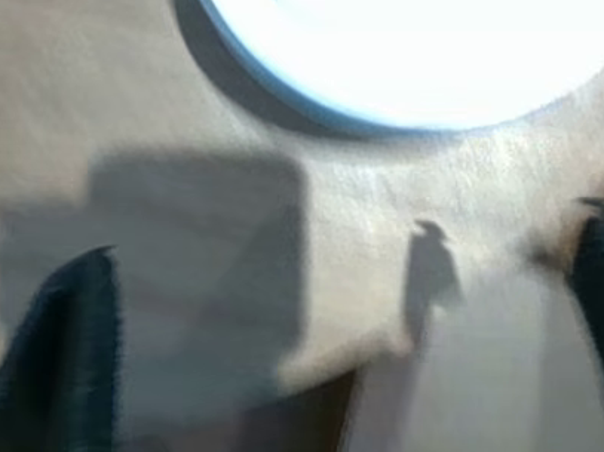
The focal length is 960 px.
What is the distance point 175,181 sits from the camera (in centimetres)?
21.4

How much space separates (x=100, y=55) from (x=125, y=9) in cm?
1.2

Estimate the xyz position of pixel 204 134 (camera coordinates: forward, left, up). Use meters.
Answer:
(0.213, 0.022, 0.020)

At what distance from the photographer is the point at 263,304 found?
0.710 feet

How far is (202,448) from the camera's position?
317mm

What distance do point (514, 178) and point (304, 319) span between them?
5.5 cm

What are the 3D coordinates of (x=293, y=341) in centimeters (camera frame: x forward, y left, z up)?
(21.6, 0.3, -2.6)

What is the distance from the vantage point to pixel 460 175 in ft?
0.70

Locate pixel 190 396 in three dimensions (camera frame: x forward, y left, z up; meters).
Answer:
(0.215, 0.026, -0.039)

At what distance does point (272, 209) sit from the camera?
0.21 meters

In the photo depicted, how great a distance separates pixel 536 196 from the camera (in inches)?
8.43

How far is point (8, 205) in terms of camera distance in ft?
0.70

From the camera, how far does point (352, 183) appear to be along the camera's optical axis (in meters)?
0.21

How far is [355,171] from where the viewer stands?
0.702 ft
